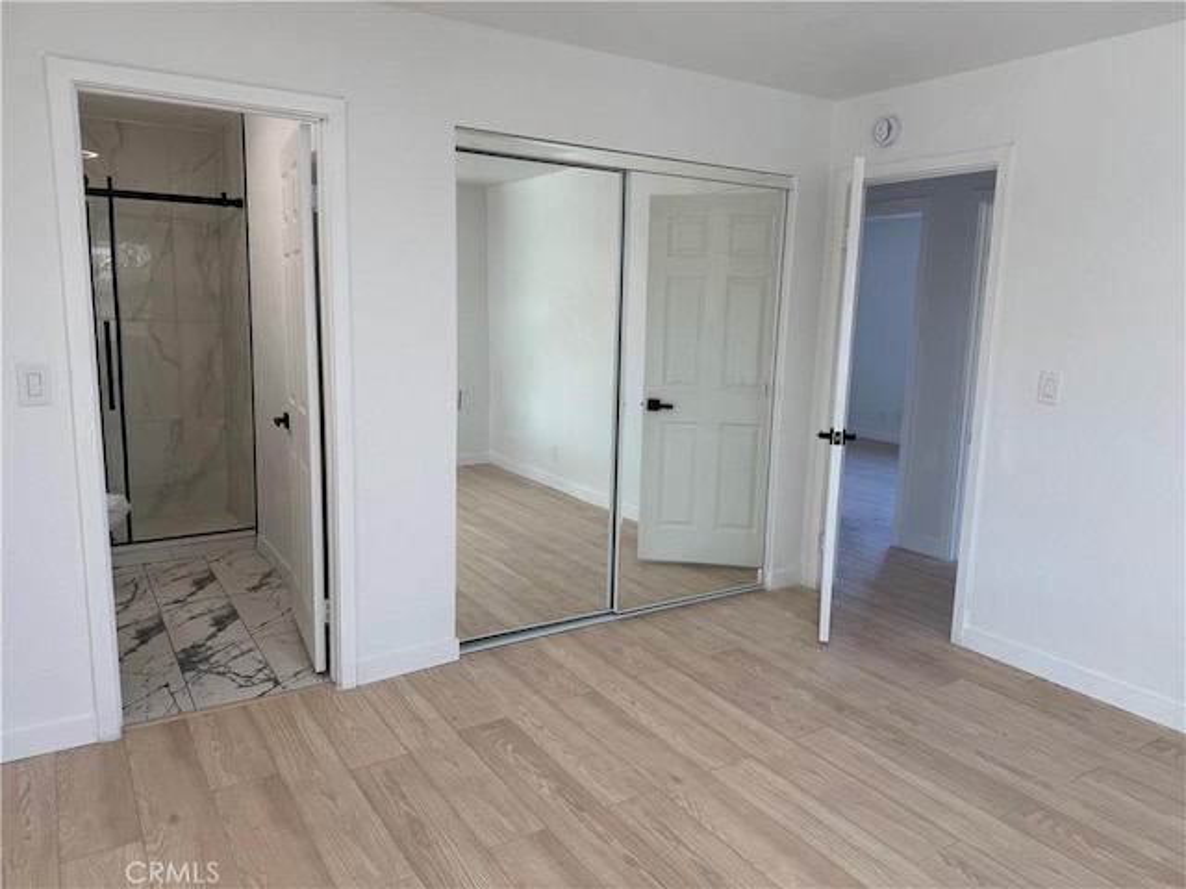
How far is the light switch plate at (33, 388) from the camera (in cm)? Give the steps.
Edge pixels: (33, 364), (33, 407)
Real size ≈ 12.5 cm
Apparent size = 407 − 364 = 43 px
Focal length ≈ 820 px
Depth = focal length × real size / apparent size = 820 × 12.5 / 43 = 238.4 cm
